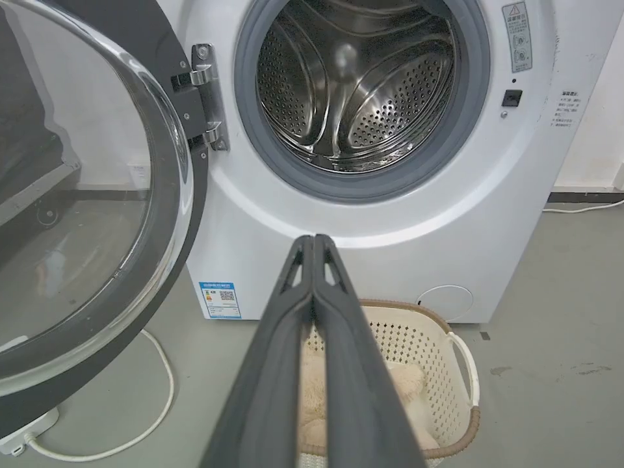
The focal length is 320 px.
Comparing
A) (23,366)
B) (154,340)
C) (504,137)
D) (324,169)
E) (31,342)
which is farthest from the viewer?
(154,340)

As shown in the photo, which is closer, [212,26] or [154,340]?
[212,26]

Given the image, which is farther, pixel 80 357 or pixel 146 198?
pixel 146 198

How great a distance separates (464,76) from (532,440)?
594 mm

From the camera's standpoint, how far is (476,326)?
0.701m

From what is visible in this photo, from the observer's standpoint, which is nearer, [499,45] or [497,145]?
[499,45]

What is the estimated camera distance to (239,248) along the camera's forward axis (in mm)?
572

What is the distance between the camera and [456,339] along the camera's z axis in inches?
18.90

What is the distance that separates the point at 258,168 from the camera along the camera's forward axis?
500 millimetres

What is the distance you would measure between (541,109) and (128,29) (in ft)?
1.646

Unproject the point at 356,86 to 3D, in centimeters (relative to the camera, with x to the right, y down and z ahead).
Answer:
(10.6, -35.3, 74.6)

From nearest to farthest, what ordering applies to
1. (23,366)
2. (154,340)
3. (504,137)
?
(23,366), (504,137), (154,340)

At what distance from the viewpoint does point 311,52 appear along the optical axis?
704 mm

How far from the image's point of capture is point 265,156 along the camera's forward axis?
487mm

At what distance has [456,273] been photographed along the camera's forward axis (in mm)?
581

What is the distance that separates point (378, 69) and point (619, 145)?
892 mm

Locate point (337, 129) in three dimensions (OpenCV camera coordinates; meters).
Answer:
(0.064, -0.260, 0.788)

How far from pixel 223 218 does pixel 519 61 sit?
48.4 centimetres

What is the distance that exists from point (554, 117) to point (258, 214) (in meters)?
0.456

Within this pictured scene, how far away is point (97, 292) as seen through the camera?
354mm

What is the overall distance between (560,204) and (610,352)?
619 millimetres

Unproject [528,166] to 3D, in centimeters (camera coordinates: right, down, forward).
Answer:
(31.8, -9.9, 44.8)

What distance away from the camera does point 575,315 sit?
70.8 cm
